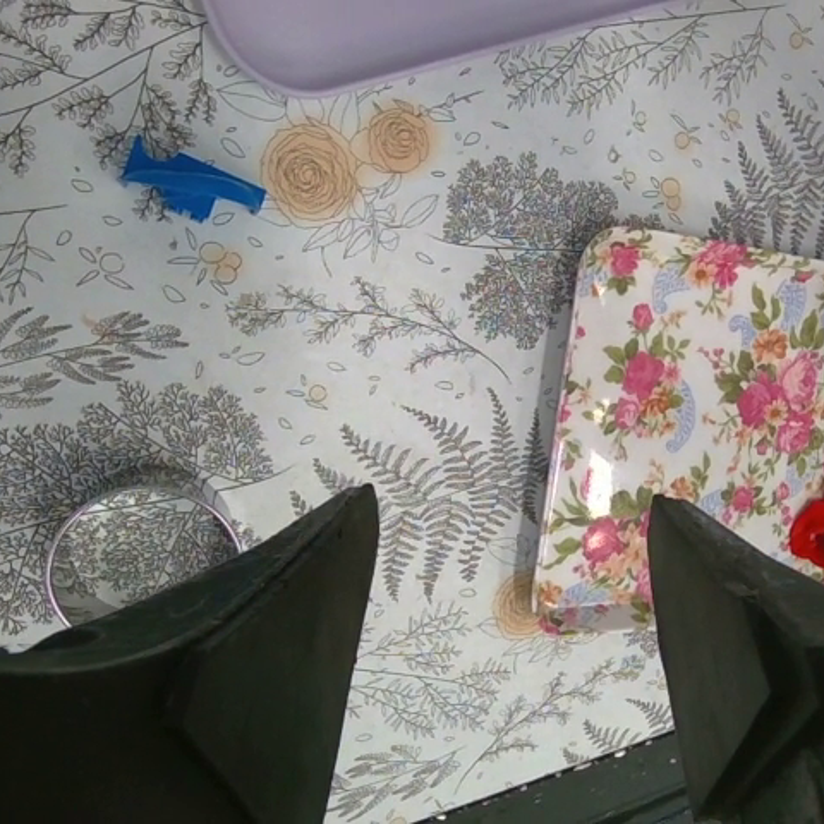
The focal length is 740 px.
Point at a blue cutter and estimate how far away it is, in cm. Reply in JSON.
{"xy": [193, 179], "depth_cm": 26.1}
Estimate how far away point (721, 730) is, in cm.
9.6
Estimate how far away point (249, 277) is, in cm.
30.5
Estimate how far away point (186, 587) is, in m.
0.09
